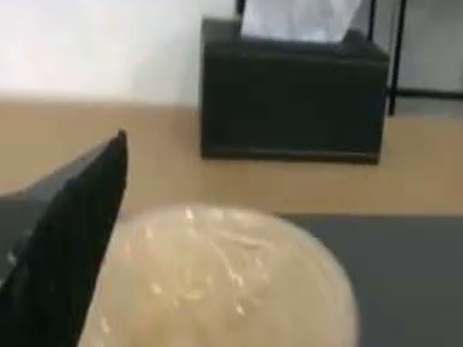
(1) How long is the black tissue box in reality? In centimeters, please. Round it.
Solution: 20 cm
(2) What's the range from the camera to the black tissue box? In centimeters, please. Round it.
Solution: 63 cm
